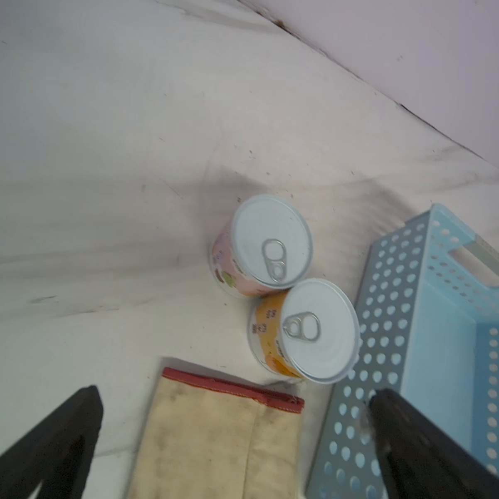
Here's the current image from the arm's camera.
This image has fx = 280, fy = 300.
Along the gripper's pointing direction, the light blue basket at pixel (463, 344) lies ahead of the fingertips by 20.2 cm.
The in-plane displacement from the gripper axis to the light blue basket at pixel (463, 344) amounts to 28.5 cm to the right and 17.7 cm down.
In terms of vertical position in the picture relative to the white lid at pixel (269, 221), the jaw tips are further down.
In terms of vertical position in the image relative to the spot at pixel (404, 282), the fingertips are further down.
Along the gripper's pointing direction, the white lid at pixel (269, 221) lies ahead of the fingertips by 15.4 cm.
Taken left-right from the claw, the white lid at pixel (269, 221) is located 2.5 cm to the right.
